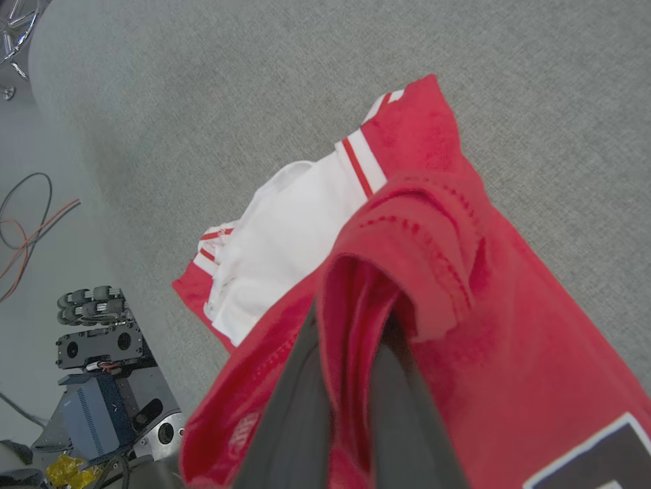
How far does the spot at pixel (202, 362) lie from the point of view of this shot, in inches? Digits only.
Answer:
8.9
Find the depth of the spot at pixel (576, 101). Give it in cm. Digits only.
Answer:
16.1
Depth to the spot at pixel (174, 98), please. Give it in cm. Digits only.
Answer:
26.3
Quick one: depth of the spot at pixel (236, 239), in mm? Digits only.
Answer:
186
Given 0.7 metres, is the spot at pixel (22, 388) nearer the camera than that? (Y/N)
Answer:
N
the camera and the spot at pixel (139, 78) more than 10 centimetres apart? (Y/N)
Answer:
Y
